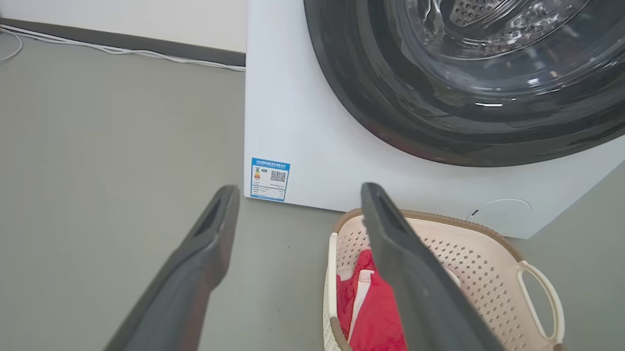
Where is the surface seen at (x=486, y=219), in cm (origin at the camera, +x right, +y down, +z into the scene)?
(34.2, 8.5, 61.2)

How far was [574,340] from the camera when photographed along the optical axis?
0.535m

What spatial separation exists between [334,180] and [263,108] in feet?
0.621

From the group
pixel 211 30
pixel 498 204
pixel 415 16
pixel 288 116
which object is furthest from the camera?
pixel 211 30

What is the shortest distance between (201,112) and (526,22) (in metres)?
0.712

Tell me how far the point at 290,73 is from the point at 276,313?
1.184 ft

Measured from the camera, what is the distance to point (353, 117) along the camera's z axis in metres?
0.420

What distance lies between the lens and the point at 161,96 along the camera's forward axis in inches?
32.46

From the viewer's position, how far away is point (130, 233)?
542mm

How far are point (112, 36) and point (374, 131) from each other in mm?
1079

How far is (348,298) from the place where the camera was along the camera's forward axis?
0.487 metres

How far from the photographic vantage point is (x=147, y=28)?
3.284ft

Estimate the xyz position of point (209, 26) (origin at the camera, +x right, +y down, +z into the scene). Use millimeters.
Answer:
(-347, -503, 978)

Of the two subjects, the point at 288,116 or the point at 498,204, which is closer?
the point at 288,116

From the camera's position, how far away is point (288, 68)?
39.1 cm

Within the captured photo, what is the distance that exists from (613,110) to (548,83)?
83 mm

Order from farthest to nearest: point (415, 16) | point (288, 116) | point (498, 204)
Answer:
point (498, 204) → point (288, 116) → point (415, 16)

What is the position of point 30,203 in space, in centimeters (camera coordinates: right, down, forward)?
(-53.3, 5.5, 55.3)

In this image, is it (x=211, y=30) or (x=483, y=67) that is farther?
(x=211, y=30)

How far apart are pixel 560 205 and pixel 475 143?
298 millimetres

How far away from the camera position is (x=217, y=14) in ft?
3.091

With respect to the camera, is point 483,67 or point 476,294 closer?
point 483,67

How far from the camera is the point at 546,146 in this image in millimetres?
407
